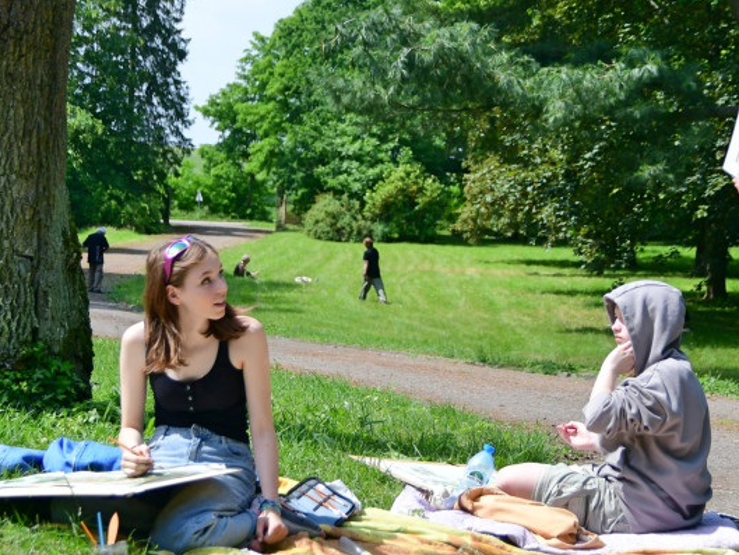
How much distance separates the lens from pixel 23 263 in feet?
23.9

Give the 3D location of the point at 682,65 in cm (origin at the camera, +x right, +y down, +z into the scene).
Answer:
(433, -294, 1569)

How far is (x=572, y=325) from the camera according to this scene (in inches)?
1069

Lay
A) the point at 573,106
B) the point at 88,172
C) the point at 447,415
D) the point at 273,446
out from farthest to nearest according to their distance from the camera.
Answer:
1. the point at 88,172
2. the point at 573,106
3. the point at 447,415
4. the point at 273,446

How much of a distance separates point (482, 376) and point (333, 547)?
398 inches

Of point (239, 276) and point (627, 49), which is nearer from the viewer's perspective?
point (627, 49)

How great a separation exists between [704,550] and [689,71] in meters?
11.4

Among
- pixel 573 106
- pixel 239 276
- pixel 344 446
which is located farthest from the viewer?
pixel 239 276

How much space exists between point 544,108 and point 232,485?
10552mm

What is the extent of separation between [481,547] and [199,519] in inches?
53.0

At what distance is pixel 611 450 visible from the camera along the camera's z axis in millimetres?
5558

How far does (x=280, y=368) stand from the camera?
13902 mm

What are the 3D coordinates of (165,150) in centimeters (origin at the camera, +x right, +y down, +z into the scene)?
(-1042, -650, 5779)

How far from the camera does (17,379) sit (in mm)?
7201

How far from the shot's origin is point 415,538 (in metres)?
5.39

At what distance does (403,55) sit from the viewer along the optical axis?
1455 cm

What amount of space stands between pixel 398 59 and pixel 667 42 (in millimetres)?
7351

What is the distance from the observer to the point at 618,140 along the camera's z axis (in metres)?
17.2

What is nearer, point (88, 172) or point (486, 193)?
point (486, 193)

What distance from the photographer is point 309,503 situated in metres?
5.42

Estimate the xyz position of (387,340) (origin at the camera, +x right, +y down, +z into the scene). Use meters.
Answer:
(0.33, 1.16, 20.91)

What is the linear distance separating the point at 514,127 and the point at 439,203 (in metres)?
42.2

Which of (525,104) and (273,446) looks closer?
(273,446)
